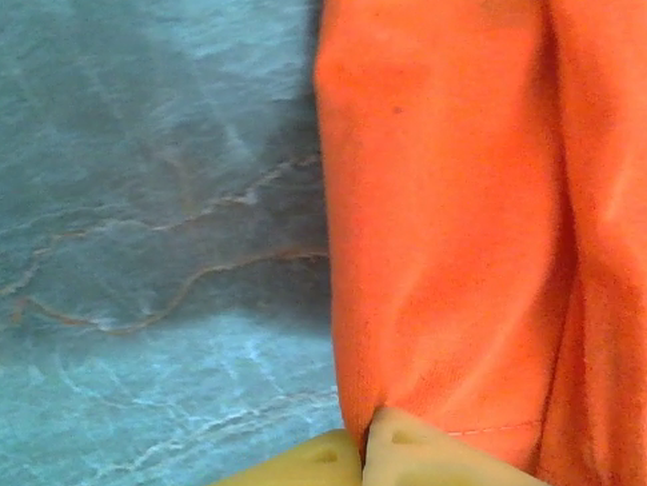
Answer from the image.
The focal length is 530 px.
The estimated depth of the orange t-shirt at pixel <536, 167> from the camera is 0.130 m.
The actual distance between the orange t-shirt at pixel <536, 167> and the point at <120, 259> is close to 0.100 m.
The Euclidean distance from the point at <79, 407> to the point at <292, 390> measures 0.050 m.
The depth gap between the point at <184, 68> and the farther point at <292, 390> is 0.036 m.
The distance from the point at <164, 184> to the point at <184, 68> is 0.023 m.
The distance from the camera to the point at <120, 259> is 0.110 m.
From the viewpoint of this photo, the point at <79, 407> is 0.118 m away.
The segment joining the point at <326, 234> and the point at <50, 373> has a length of 0.066 m.
